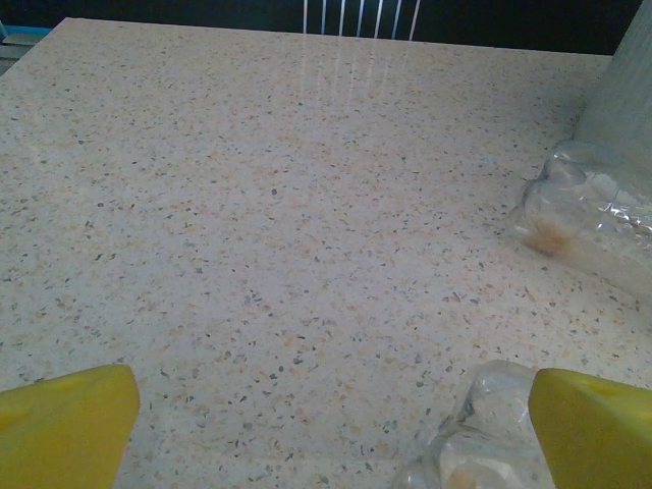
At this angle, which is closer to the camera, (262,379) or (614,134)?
(262,379)

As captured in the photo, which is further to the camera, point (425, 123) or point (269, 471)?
point (425, 123)

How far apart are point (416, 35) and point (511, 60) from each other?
0.330 feet

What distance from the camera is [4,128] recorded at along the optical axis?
263 millimetres

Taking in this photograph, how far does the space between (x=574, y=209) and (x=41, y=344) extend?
25.9cm

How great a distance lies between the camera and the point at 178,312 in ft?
0.601

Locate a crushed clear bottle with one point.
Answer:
(479, 438)

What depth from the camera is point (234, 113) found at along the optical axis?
29.6 cm

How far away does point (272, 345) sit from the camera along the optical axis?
17.6cm

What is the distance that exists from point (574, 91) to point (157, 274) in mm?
390

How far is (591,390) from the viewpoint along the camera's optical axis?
2.98 inches

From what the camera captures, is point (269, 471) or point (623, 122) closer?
point (269, 471)

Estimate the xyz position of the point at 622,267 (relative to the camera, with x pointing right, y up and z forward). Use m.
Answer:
(0.155, -0.012, 0.205)

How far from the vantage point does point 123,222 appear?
217 mm

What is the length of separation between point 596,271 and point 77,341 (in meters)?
0.262

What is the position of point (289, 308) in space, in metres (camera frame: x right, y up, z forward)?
(-0.017, -0.031, 0.189)

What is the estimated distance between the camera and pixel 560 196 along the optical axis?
20.1 cm

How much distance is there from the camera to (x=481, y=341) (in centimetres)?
18.5
